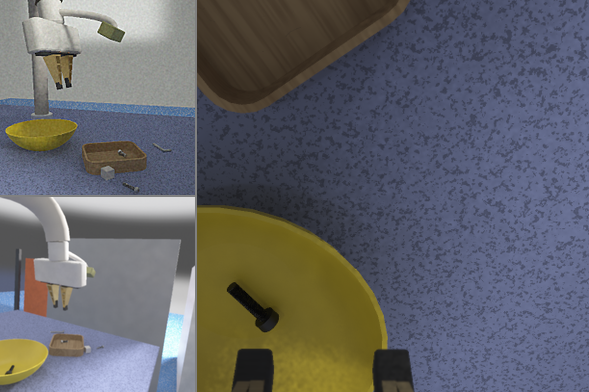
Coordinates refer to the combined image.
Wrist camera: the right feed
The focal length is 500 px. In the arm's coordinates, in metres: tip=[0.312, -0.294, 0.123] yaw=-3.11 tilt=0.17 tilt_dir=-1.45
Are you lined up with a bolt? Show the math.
Bolt: at (255, 308)
Where the gripper would land: (330, 133)
Offset right in the picture ≈ -0.047 m
Offset up in the picture ≈ -0.117 m
Picture right, in the arm's axes = (cos(yaw), sin(yaw)) = (cos(-3.11), sin(-3.11)) = (-1.000, -0.032)
Picture up, in the arm's axes = (-sin(yaw), cos(yaw)) = (0.032, -1.000)
Move = offset right × picture right + offset up × picture up = -0.047 × (-1.000, -0.032) + (-0.117) × (0.032, -1.000) = (0.043, 0.119) m
Target = tip + move = (0.312, -0.294) + (0.043, 0.119) = (0.355, -0.175) m
Distance to move = √(0.043² + 0.119²) = 0.127 m
Lined up (within 0.02 m)? 0.127 ≥ 0.02, so no
